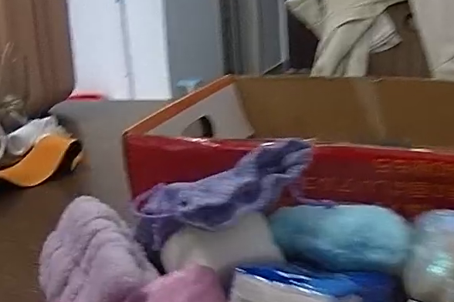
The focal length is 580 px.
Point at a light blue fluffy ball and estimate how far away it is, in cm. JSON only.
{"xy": [347, 236], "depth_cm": 28.6}
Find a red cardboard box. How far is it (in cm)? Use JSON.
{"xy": [381, 156], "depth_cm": 34.3}
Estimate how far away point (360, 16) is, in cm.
117.3
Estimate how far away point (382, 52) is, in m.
1.186
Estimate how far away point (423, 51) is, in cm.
115.8
